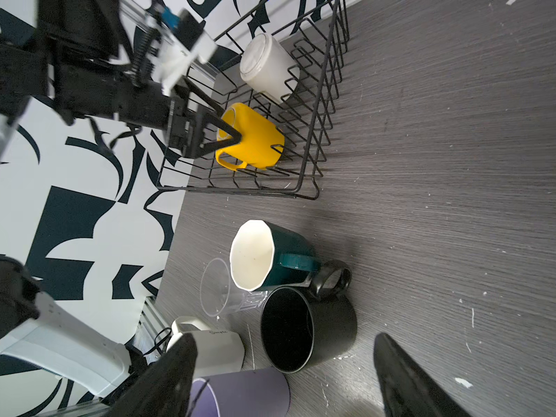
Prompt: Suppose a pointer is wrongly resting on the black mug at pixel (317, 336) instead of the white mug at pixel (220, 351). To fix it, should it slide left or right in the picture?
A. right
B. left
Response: B

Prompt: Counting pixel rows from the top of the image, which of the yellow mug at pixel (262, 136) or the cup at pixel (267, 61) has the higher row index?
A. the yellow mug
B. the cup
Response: A

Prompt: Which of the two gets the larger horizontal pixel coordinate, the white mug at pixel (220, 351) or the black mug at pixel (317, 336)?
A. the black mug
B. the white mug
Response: A

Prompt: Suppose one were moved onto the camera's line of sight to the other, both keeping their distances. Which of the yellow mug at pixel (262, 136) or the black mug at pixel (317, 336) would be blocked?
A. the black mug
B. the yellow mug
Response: B

